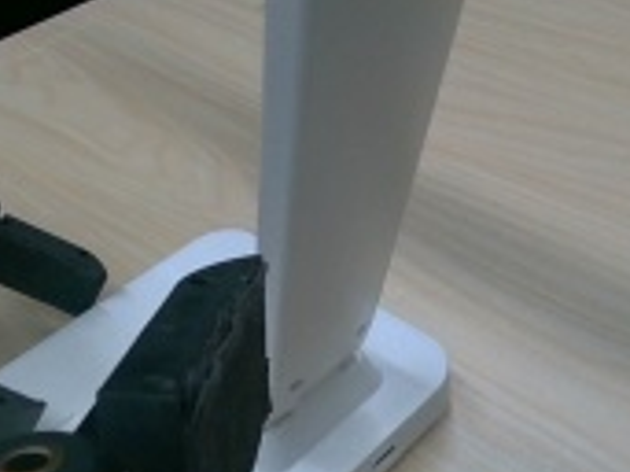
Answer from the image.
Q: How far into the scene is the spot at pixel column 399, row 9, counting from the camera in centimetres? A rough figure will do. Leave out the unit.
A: 12
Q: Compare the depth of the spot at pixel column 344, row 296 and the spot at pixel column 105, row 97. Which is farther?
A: spot at pixel column 105, row 97
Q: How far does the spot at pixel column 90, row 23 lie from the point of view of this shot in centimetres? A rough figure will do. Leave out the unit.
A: 51
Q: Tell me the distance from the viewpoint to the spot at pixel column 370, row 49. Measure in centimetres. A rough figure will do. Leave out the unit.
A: 12
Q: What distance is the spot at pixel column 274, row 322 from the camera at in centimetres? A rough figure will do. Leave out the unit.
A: 17
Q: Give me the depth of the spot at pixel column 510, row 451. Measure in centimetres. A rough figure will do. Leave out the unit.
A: 23
